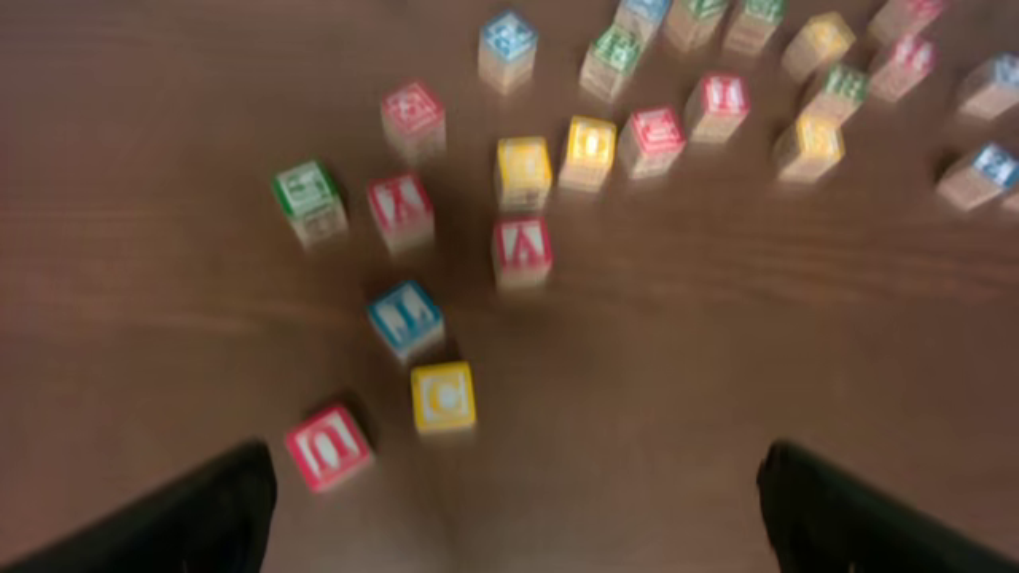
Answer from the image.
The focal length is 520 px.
Query: Does the blue block near (406, 315) have a width larger than 0.8 in? Write 1 for yes and 0 for no.
Result: 1
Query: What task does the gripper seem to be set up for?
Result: Picking up or arranging letter blocks
Query: The yellow block near (443, 395) — how wide is it in reality, in inches?
Result: 1.2
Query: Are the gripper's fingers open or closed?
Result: The gripper's fingers are wide open.
Query: How far is the blue block near (406, 315) from me, looking through this camera, in inches?
Result: 10.8
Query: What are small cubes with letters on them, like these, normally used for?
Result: Spelling words and learning letters
